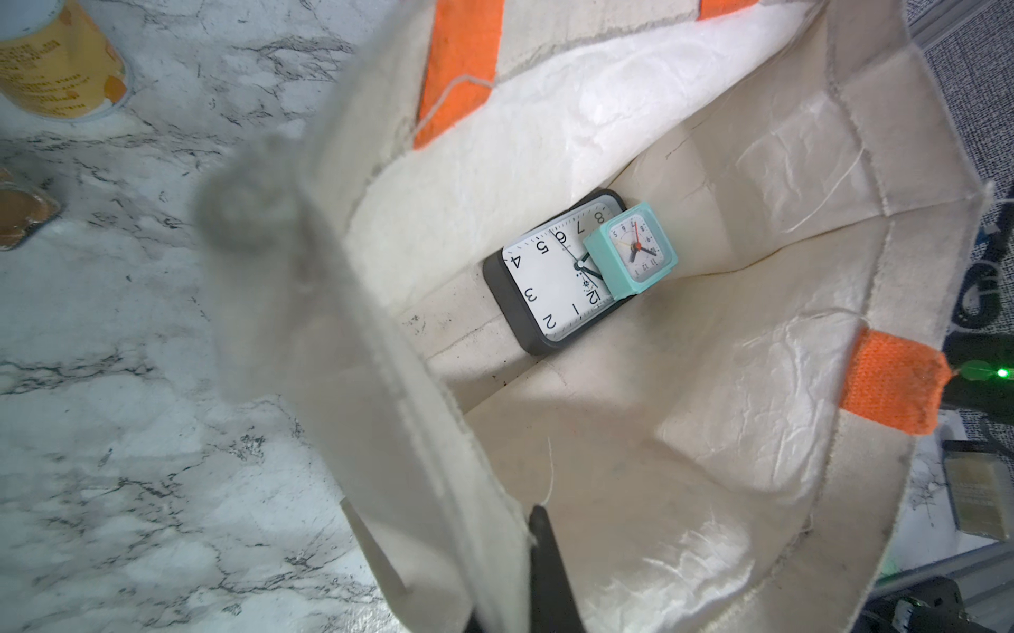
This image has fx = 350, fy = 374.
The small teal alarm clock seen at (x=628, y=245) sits 29.7 centimetres from the camera.
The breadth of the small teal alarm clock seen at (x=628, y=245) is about 6.6 centimetres.
